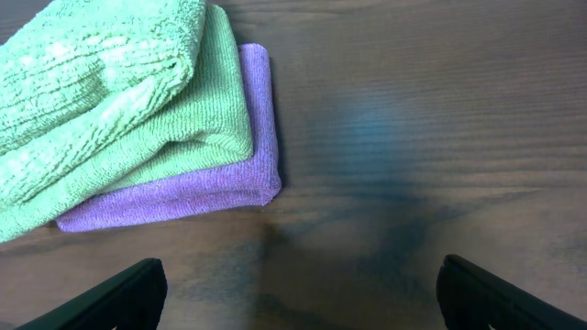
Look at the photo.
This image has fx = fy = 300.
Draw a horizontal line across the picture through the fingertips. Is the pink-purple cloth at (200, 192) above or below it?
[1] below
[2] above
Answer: 2
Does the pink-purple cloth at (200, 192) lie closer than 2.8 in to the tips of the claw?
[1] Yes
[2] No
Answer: 2
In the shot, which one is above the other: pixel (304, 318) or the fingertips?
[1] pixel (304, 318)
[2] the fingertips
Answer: 2
